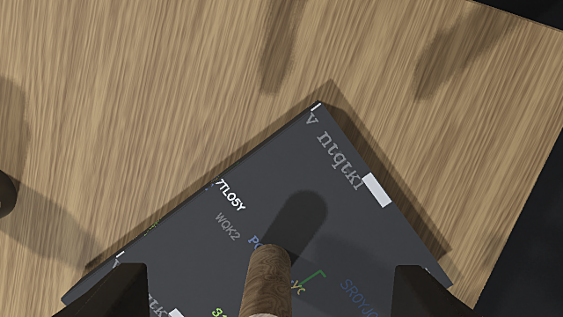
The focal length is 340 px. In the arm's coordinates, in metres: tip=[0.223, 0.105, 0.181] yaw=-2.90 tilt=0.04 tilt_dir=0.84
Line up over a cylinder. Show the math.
Cylinder: at (267, 283)
Where the gripper would land: (277, 196)
Error right in the image ~ -0.004 m
Error up in the image ~ -0.033 m
Image right, in the arm's axes = (cos(yaw), sin(yaw)) = (cos(-2.90), sin(-2.90)) = (-0.971, -0.239)
Image up, in the arm's axes = (-sin(yaw), cos(yaw)) = (0.239, -0.971)
Move = error right * image right + error up * image up = -0.004 * (-0.971, -0.239) + (-0.033) * (0.239, -0.971) = (-0.004, 0.033) m
New position = tip + move = (0.223, 0.105) + (-0.004, 0.033) = (0.219, 0.138) m
Distance to move = sqrt((-0.004)**2 + 0.033**2) = 0.033 m
Lined up to begin with (within 0.02 m)? 0.033 >= 0.02, so no
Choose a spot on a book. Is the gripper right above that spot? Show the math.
Book: at (288, 210)
Where the gripper would land: (277, 196)
Error right in the image ~ 0.007 m
Error up in the image ~ -0.009 m
Image right, in the arm's axes = (cos(yaw), sin(yaw)) = (cos(-2.90), sin(-2.90)) = (-0.971, -0.239)
Image up, in the arm's axes = (-sin(yaw), cos(yaw)) = (0.239, -0.971)
Move = error right * image right + error up * image up = 0.007 * (-0.971, -0.239) + (-0.009) * (0.239, -0.971) = (-0.009, 0.007) m
New position = tip + move = (0.223, 0.105) + (-0.009, 0.007) = (0.214, 0.112) m
Distance to move = sqrt((-0.009)**2 + 0.007**2) = 0.011 m
Lined up (within 0.02 m)? 0.011 < 0.02, so yes
